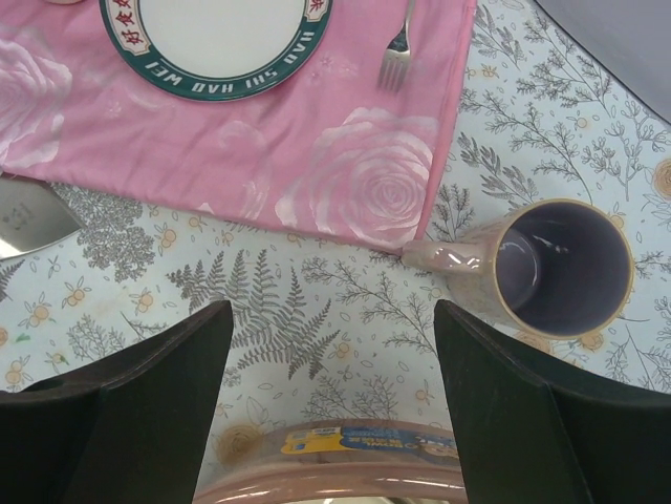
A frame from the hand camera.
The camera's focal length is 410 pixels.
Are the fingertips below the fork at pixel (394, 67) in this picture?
yes

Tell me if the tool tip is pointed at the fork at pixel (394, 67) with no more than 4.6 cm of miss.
no

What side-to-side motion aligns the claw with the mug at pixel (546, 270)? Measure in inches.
right 6.8 in

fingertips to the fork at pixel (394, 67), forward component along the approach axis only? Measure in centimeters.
27.9 cm

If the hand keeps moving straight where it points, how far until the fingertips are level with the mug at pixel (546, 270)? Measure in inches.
5.0 in

